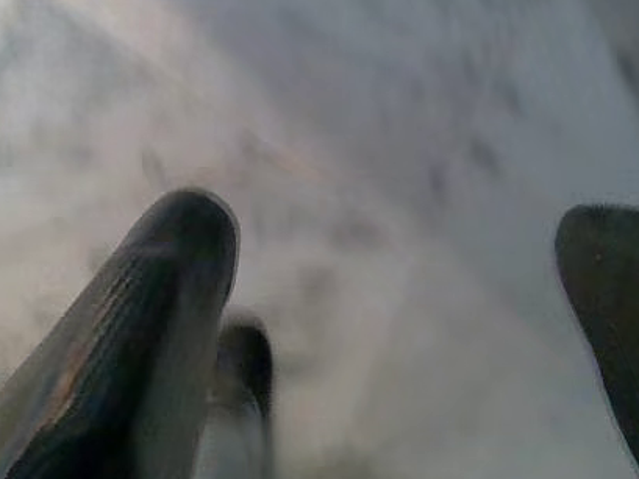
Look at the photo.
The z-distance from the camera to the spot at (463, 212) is 64.9 cm.
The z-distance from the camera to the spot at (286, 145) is 63.9 cm.
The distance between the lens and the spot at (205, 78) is 63.5 cm.
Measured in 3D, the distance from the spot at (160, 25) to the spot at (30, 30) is 13.3 cm.
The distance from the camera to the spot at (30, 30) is 62.8 cm.
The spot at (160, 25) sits 63.3 cm from the camera.
